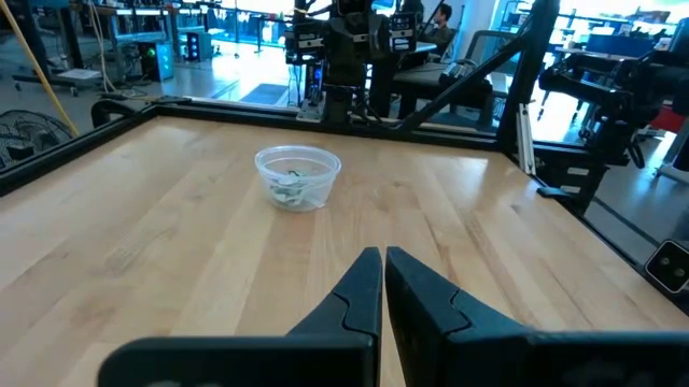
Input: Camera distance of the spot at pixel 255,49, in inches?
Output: 181.6 in
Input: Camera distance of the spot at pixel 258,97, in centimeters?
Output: 363.8 cm
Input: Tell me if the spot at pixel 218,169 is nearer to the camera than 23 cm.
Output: no
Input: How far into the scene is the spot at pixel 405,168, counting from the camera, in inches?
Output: 23.4 in
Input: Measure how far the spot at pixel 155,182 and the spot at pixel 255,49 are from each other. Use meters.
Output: 4.690 m
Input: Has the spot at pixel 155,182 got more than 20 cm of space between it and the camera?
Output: yes
